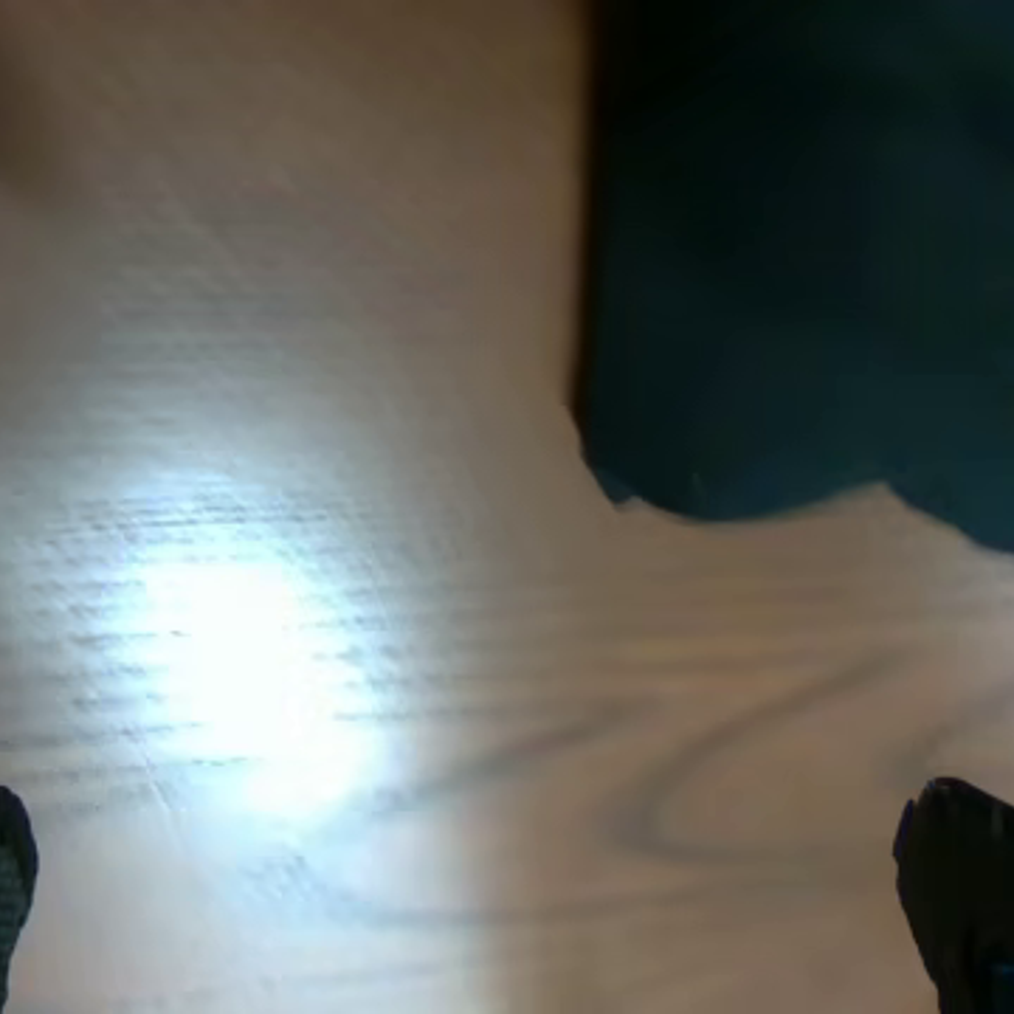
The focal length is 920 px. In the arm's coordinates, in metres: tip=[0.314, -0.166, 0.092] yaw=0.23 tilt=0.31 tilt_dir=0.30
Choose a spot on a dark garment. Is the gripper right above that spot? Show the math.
Dark garment: pixel (978, 254)
Going straight down, the gripper lands at: (308, 469)
Error right in the image: about 0.148 m
Error up in the image: about 0.037 m
Image right, in the arm's axes = (cos(yaw), sin(yaw)) = (cos(0.23), sin(0.23)) = (0.974, 0.228)
Image up, in the arm's axes = (-sin(yaw), cos(yaw)) = (-0.228, 0.974)
Move = error right * image right + error up * image up = 0.148 * (0.974, 0.228) + 0.037 * (-0.228, 0.974) = (0.136, 0.070) m
Target = tip + move = (0.314, -0.166) + (0.136, 0.070) = (0.450, -0.096) m
Distance to move = sqrt(0.136^2 + 0.070^2) = 0.153 m
Lined up (within 0.02 m)? 0.153 >= 0.02, so no
